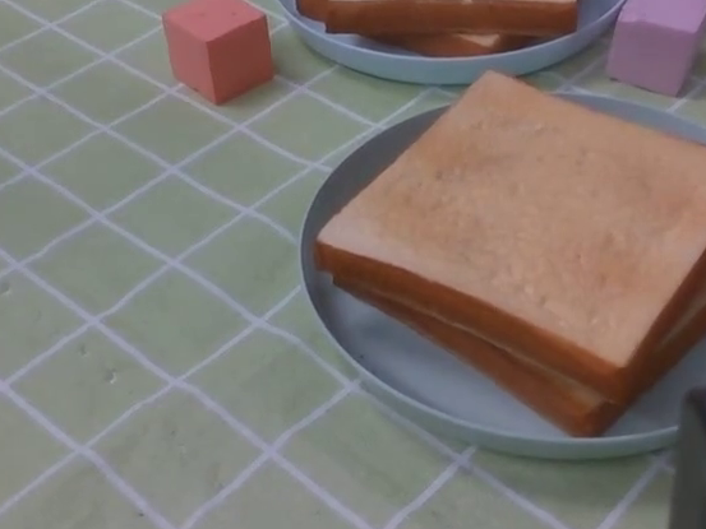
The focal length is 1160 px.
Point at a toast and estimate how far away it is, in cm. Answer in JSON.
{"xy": [550, 219], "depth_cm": 39.1}
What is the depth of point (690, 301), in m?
0.37
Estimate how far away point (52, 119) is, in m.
0.53
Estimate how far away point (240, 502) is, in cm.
36.1
